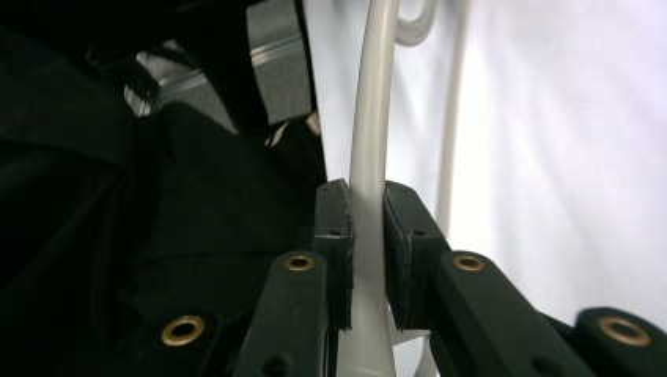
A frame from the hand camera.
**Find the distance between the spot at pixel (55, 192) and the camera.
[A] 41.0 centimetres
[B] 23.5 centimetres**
[B]

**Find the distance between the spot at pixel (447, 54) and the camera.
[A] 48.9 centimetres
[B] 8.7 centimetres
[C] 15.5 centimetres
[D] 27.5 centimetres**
[D]

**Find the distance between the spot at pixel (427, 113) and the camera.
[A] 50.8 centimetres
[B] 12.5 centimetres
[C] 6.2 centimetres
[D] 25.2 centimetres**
[D]

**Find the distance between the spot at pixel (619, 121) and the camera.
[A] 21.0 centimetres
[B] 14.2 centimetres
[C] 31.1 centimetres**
[A]

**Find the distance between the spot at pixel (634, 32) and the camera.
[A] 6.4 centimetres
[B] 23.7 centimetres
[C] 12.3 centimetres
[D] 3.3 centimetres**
[B]

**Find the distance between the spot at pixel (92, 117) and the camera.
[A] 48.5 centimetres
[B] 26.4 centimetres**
[B]

